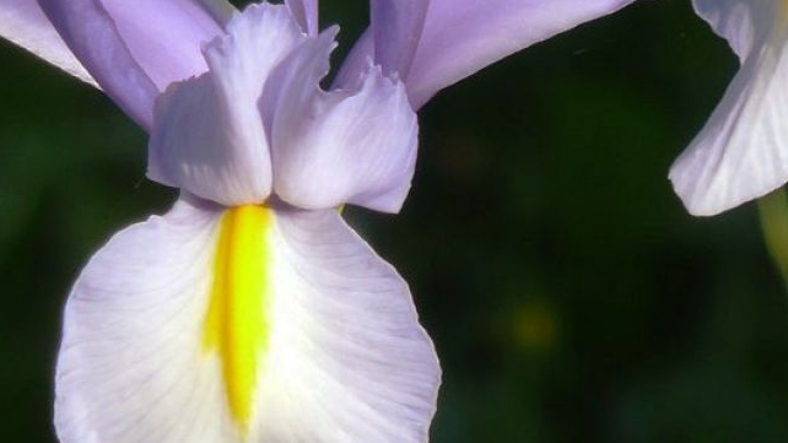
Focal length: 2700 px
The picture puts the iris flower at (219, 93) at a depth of 22 centimetres.
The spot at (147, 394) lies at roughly 22 centimetres from the camera.
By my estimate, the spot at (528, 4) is 24 centimetres from the camera.
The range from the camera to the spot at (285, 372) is 22 centimetres.
